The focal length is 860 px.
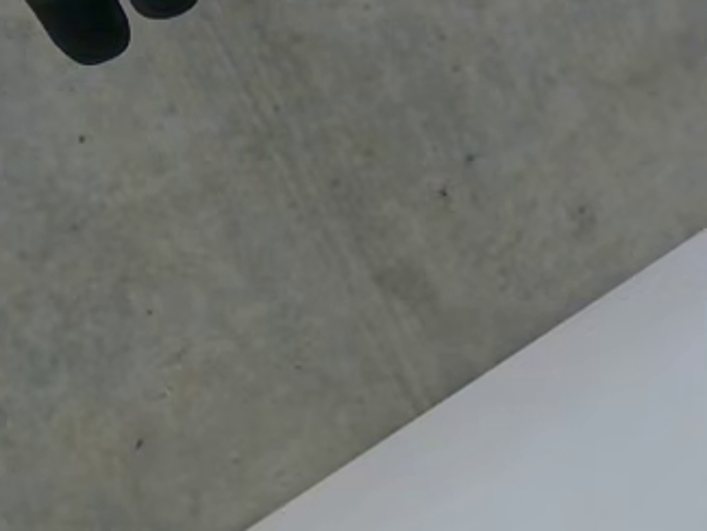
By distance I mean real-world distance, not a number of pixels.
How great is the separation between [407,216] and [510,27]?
19.5cm

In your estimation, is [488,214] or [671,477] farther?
[488,214]

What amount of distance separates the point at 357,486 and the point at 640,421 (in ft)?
0.74

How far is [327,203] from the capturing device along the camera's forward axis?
693 millimetres

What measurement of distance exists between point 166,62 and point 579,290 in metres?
0.40

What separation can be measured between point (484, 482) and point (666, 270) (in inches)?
12.46

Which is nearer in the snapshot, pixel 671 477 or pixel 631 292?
pixel 671 477

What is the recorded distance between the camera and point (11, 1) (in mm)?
634

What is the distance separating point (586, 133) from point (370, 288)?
0.25 meters

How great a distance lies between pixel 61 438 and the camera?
0.63m

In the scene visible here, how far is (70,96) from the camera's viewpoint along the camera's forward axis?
0.64 meters

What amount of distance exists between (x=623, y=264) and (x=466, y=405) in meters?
0.22

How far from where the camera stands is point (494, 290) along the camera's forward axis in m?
0.73

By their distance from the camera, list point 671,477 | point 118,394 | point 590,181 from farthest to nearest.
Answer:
point 590,181 → point 118,394 → point 671,477

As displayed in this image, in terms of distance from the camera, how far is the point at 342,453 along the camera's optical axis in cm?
68.9

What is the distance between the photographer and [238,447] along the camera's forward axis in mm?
668

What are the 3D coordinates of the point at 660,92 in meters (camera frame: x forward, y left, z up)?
(0.787, -0.290, 0.164)

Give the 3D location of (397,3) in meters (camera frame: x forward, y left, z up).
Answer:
(0.715, -0.037, 0.219)

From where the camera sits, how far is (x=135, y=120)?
654 millimetres

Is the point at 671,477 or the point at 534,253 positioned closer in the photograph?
the point at 671,477

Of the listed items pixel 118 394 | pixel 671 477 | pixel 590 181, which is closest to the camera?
pixel 671 477

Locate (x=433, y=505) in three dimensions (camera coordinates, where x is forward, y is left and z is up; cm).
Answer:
(52.0, -5.0, -14.8)

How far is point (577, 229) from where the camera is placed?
0.76 metres
